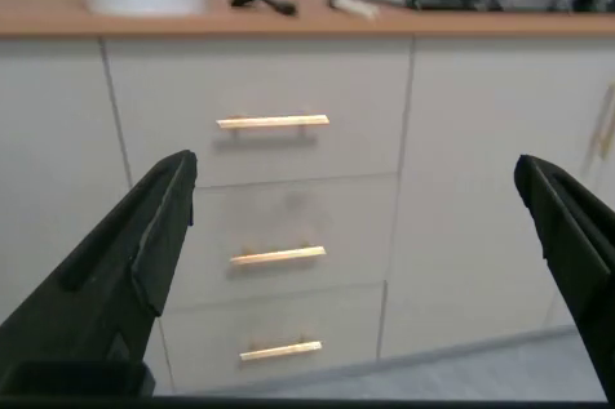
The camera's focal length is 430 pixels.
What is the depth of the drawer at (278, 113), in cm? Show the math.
Physical span ≈ 39.0 cm
Opposite edges: (119, 113), (402, 113)
Apparent span = 402 − 119 = 283 px
Distance = focal length × physical span ÷ apparent span = 430 × 39.0 ÷ 283 = 59.3 cm
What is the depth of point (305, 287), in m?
0.75
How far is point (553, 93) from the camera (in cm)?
69.3
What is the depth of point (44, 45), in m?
0.48
